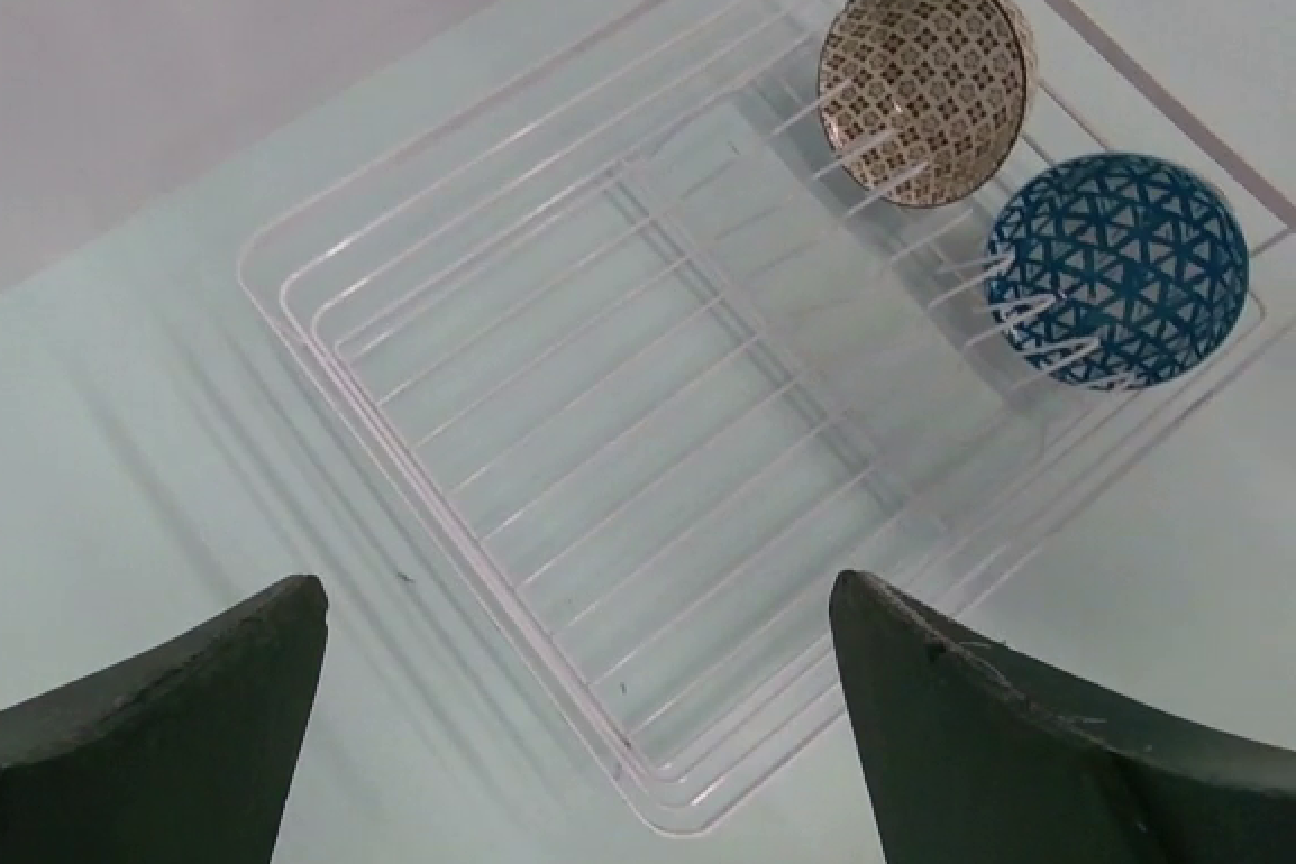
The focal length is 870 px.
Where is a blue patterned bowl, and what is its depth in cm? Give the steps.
Pixel: (1117, 268)
Edges: (1118, 153), (1118, 387)
Apparent size = 387 - 153 = 234 px
Physical size: about 10.9 cm
Distance = focal length * physical size / apparent size = 870 * 10.9 / 234 = 40.5 cm
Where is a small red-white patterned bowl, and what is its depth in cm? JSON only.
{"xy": [924, 52], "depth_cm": 43.4}
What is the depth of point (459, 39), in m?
0.523
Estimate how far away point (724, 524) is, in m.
0.447
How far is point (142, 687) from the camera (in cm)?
9.5
